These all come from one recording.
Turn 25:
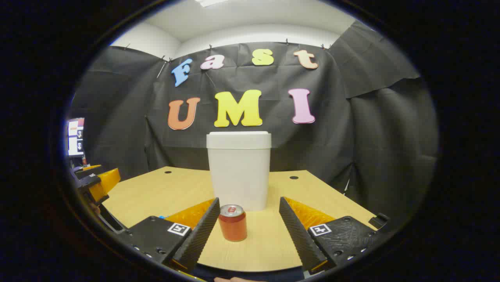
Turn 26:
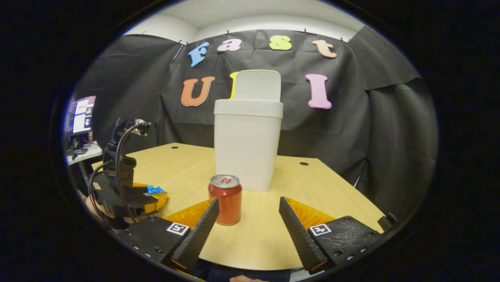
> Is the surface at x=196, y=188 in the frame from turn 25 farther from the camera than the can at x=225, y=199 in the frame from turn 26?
yep
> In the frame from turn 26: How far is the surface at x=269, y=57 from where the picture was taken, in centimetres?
roughly 74.7 centimeters
